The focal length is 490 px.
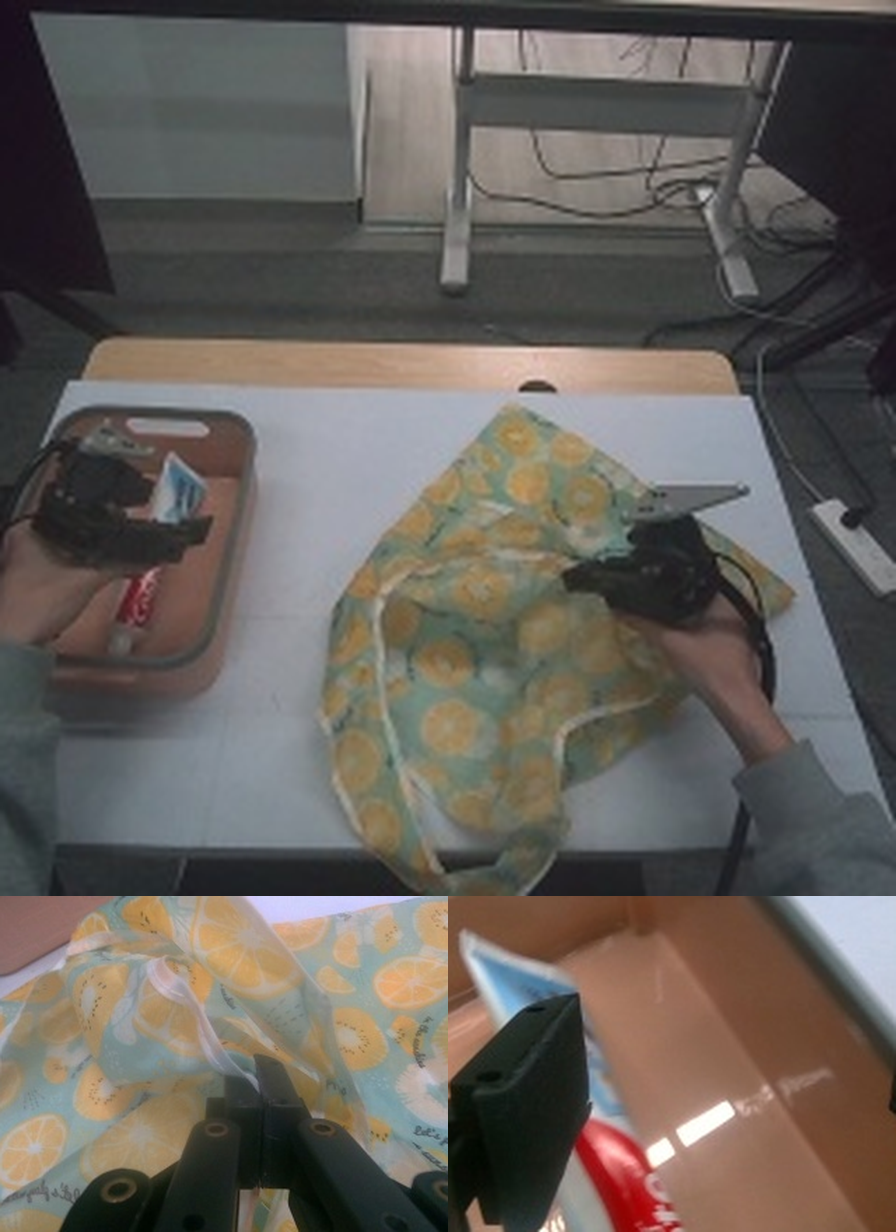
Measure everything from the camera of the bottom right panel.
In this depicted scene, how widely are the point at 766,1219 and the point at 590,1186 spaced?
0.242 feet

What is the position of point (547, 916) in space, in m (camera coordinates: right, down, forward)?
(-0.054, -0.064, 0.219)

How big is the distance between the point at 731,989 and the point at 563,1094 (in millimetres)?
114

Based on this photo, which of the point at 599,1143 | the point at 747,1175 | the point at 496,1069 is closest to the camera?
the point at 496,1069

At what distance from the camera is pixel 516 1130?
3.13 inches

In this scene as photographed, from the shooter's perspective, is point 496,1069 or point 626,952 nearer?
point 496,1069

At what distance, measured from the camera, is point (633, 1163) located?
150 millimetres

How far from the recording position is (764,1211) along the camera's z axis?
0.18m

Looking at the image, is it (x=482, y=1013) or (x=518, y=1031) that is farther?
(x=482, y=1013)

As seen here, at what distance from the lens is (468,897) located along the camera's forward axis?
19.6 cm

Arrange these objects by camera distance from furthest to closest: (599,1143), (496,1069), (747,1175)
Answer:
(747,1175)
(599,1143)
(496,1069)

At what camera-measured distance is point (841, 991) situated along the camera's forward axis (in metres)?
0.14

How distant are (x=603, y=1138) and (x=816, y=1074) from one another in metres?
0.07

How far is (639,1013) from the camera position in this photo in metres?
0.22

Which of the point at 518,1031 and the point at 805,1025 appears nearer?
the point at 518,1031

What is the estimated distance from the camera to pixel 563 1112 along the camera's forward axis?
3.91 inches

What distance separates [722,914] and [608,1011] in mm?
71

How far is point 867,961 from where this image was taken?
0.741 feet

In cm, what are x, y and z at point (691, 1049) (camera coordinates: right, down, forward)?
(0.9, -0.6, 21.2)

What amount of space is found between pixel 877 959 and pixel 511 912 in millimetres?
166

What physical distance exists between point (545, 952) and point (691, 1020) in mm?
75

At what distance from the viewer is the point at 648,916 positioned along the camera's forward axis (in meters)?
0.23

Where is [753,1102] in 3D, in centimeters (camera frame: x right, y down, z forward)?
(3.5, 1.6, 20.2)
